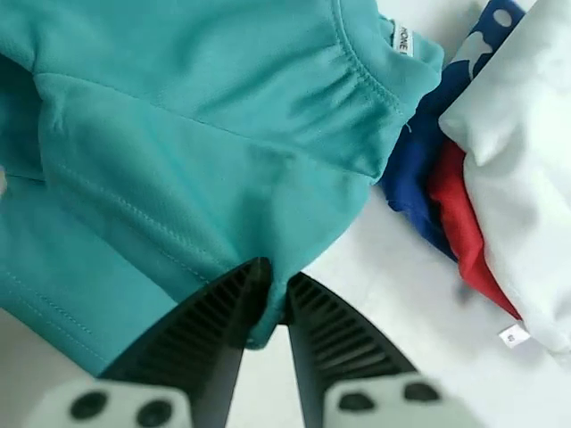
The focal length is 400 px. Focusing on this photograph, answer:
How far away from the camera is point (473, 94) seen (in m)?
0.19

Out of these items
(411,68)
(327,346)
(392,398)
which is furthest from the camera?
(411,68)

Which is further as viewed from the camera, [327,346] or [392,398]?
[327,346]

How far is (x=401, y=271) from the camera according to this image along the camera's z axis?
0.23 meters

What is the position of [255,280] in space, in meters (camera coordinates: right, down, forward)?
(-0.012, 0.020, 0.123)

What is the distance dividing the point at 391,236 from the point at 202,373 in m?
0.16

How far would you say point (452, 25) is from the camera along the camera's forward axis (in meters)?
0.24

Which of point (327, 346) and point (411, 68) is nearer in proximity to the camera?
point (327, 346)

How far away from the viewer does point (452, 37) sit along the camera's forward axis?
0.24 metres

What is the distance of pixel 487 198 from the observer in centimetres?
17.9

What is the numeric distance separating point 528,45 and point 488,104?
0.120 ft

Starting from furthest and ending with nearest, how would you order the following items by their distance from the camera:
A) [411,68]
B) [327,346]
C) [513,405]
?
[513,405] > [411,68] > [327,346]

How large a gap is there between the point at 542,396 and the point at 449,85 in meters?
0.20

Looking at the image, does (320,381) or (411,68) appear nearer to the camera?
(320,381)

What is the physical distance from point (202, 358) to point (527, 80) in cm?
17.7

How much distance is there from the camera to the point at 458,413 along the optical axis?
70 millimetres

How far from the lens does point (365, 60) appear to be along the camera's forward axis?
0.571 feet

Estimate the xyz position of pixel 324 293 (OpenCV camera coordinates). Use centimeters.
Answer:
(0.9, 2.3, 11.8)

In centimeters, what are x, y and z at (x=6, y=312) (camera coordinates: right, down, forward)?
(-12.7, 4.3, 17.7)

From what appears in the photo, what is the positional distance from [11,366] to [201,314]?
0.13 m

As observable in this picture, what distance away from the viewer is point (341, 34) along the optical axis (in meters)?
0.17

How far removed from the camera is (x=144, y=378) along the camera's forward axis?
8.1 cm

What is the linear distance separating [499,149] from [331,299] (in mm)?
111
